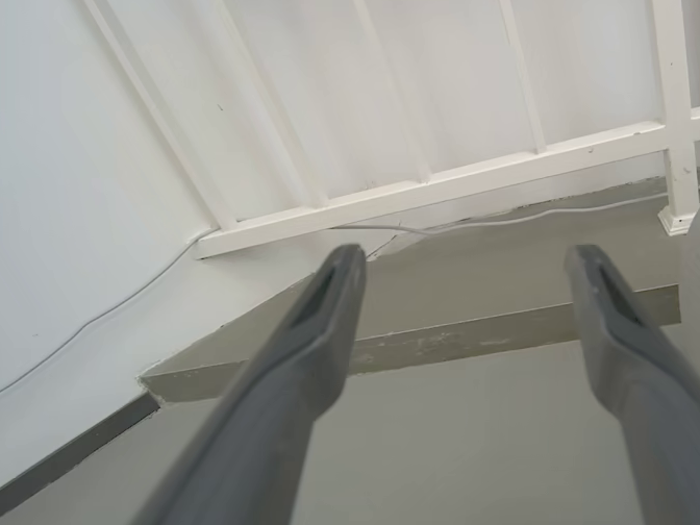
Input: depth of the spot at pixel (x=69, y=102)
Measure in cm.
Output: 87.5 cm
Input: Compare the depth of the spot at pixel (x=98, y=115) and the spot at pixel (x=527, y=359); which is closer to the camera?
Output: The spot at pixel (x=527, y=359)
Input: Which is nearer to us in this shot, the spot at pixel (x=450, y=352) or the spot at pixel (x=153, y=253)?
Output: The spot at pixel (x=450, y=352)
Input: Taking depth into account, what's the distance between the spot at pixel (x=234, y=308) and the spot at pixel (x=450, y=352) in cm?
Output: 48.3 cm
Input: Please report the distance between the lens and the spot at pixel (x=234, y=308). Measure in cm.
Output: 110.6 cm
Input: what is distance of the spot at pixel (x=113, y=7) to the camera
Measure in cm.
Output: 82.8 cm
